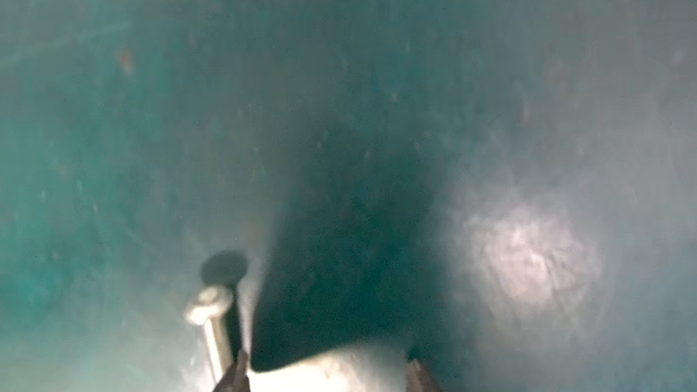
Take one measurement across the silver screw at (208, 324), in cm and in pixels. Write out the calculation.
True span ~ 2.2 cm
Edges: (208, 285), (209, 363)
Span in the image = sqrt((209 - 208)**2 + (363 - 285)**2) = 78 px
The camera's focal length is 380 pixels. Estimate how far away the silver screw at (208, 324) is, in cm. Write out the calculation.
Distance from the camera = focal length * true span / span in the image = 380 * 2.2 / 78 = 10.7 cm
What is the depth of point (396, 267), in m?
0.09
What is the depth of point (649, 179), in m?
0.08
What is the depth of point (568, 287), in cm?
8.9
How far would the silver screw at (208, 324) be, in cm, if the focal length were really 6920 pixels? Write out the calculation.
Distance from the camera = focal length * true span / span in the image = 6920 * 2.2 / 78 = 195.2 cm
